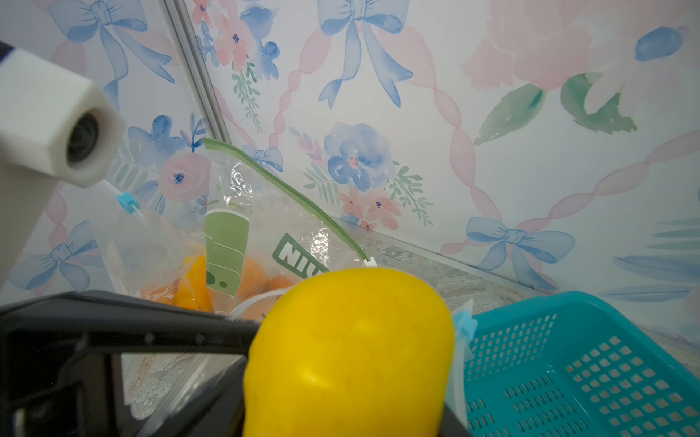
the surface at (614,227) ↔ the surface at (300,216) distance (centimetres)	43.4
range delta the surface at (276,113) minus the surface at (503,197) (centimetres)	14.0
nearer of the surface at (614,227) and the surface at (106,80)	surface at (614,227)
Euclidean the surface at (276,113)–the surface at (545,248) (centimetres)	55.5
the surface at (545,248) camera distance (centimetres)	40.1
